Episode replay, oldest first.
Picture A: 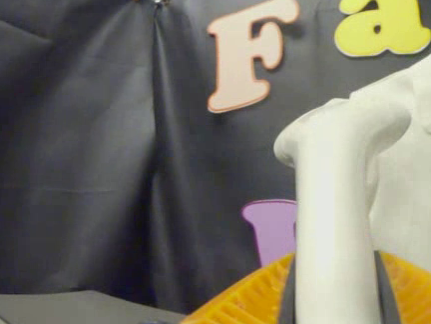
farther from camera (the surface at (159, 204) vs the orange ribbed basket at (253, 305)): The surface at (159, 204)
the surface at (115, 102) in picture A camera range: 31 inches
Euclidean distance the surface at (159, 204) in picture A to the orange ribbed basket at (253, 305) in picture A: 27 inches
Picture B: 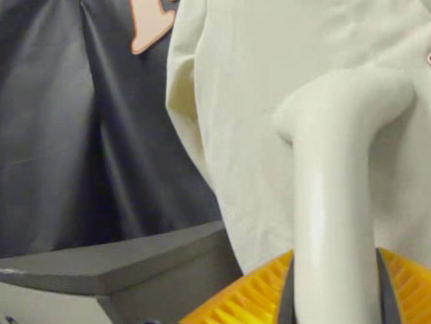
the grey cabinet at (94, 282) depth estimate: 7 inches
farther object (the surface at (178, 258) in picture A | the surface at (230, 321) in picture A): The surface at (178, 258) in picture A
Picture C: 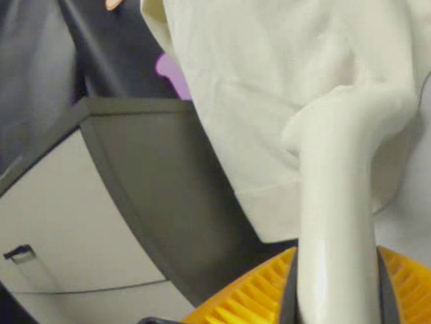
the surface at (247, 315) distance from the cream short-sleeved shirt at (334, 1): 12 inches
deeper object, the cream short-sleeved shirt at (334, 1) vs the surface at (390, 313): The cream short-sleeved shirt at (334, 1)
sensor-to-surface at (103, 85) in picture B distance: 34 inches
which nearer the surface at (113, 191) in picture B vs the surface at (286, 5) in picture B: The surface at (286, 5) in picture B
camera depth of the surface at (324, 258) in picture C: 4 inches
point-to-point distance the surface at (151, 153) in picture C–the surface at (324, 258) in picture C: 8 inches
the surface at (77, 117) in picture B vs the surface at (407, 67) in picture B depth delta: 23 inches
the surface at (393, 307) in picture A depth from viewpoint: 3 inches
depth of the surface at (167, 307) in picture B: 8 inches
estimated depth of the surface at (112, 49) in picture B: 34 inches
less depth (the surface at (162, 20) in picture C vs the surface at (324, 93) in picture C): The surface at (324, 93) in picture C
